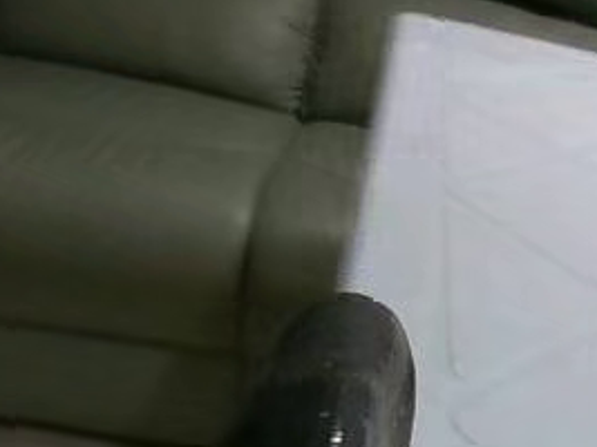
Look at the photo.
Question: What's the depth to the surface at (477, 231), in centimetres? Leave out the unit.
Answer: 35.7

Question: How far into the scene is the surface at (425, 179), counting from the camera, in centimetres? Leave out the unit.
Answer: 40.3

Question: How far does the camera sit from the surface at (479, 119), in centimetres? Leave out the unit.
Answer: 50.8

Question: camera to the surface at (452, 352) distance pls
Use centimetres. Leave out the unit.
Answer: 26.6

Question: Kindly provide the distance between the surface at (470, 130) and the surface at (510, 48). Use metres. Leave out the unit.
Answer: 0.222

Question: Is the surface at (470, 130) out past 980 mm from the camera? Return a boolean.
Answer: false

